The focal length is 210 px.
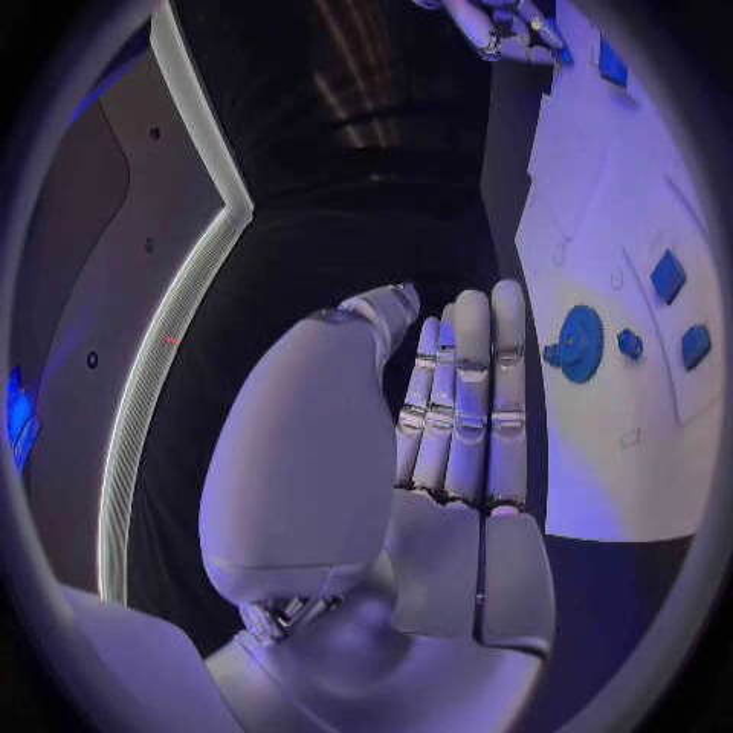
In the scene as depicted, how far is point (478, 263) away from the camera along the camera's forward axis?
0.73 meters

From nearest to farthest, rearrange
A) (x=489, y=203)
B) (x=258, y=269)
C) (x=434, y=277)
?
(x=489, y=203), (x=434, y=277), (x=258, y=269)

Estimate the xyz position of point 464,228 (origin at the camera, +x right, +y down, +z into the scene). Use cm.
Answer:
(44.3, -50.9, 80.3)

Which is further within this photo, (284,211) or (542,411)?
(284,211)

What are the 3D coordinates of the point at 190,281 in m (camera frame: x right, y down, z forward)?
(-1.273, -0.485, 1.091)

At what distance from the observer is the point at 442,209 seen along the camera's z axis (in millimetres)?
870

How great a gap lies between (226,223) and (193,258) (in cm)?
33.0

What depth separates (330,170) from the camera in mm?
1049

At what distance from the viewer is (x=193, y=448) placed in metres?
0.79

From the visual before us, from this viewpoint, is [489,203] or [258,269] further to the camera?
[258,269]

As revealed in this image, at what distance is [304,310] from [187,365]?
87.4 cm

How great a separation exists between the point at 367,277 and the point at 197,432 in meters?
1.03

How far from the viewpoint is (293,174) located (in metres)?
1.09

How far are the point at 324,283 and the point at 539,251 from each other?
2.687ft

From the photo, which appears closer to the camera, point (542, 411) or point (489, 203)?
point (542, 411)

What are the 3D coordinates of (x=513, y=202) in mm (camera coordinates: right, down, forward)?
(271, -245, 278)

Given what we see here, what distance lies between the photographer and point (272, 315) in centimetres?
90.0

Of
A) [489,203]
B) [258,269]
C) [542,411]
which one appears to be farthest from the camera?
[258,269]

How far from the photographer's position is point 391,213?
0.94m

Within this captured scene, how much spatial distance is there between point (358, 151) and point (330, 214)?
0.34 metres

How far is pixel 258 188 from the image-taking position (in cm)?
116.4

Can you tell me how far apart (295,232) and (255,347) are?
61.0cm

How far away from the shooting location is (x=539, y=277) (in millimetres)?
215
